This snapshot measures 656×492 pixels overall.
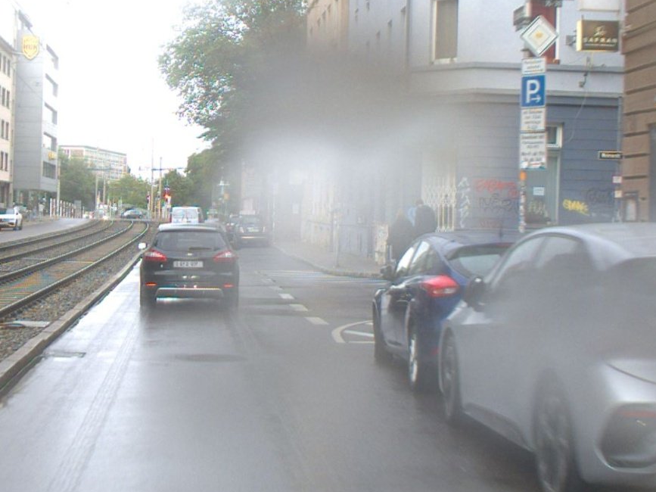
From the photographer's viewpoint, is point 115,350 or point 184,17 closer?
point 115,350

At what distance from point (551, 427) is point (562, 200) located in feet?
90.7

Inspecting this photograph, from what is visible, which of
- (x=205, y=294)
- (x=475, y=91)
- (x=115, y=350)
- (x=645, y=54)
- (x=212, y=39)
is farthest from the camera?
(x=212, y=39)

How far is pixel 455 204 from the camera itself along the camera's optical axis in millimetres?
35021

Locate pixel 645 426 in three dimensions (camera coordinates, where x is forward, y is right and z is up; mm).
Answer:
(6425, 1611, -875)

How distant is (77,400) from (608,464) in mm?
5667

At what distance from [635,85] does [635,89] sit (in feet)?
0.19

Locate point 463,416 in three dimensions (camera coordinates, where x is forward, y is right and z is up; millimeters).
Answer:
(9626, 1041, -1259)

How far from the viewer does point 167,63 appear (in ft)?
247

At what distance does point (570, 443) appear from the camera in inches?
274

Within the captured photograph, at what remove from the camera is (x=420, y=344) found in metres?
11.8

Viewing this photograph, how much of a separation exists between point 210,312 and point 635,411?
606 inches

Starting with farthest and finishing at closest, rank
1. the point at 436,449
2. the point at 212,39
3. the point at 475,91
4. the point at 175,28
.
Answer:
the point at 175,28
the point at 212,39
the point at 475,91
the point at 436,449

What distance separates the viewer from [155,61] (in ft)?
255

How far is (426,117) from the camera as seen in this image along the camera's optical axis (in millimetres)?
34641

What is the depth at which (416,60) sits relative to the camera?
34967mm

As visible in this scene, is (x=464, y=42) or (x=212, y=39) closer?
(x=464, y=42)

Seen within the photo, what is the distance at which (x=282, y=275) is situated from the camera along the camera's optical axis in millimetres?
35612

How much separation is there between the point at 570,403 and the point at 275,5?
70054 millimetres

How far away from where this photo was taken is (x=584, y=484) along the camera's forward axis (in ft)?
21.7

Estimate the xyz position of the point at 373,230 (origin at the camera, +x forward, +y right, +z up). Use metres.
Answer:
(41.86, 1.53, 0.52)

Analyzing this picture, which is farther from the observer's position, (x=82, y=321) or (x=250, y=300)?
(x=250, y=300)

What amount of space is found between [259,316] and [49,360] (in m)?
7.11
